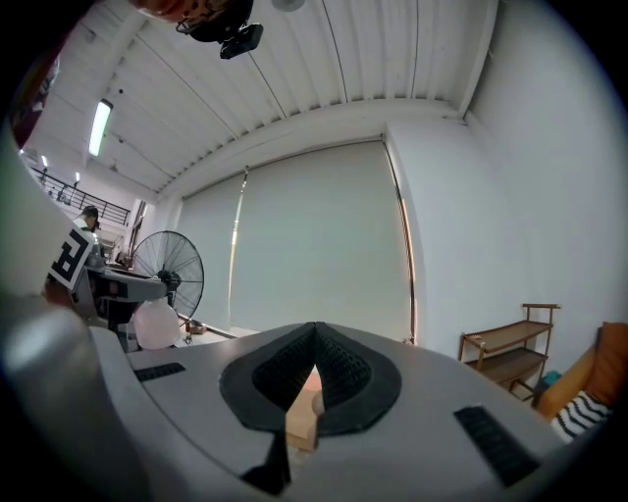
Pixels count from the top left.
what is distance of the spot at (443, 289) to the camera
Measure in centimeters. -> 77.9
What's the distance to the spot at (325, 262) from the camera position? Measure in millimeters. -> 1263
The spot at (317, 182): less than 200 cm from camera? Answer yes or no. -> Yes
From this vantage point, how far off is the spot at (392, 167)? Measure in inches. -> 50.1
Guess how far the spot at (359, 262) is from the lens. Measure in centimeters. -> 118.6
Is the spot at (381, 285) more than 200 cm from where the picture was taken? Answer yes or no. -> No
